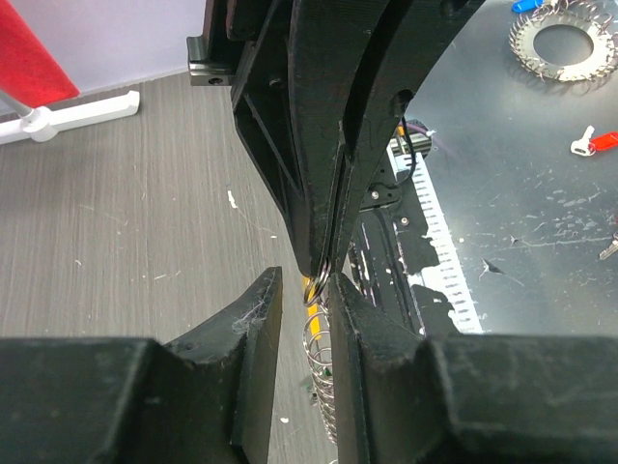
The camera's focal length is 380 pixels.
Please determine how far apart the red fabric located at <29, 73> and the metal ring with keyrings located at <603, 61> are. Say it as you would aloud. eighty-one centimetres
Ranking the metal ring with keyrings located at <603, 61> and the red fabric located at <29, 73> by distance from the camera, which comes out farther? the metal ring with keyrings
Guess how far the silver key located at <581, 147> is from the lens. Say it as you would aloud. fifty-two centimetres
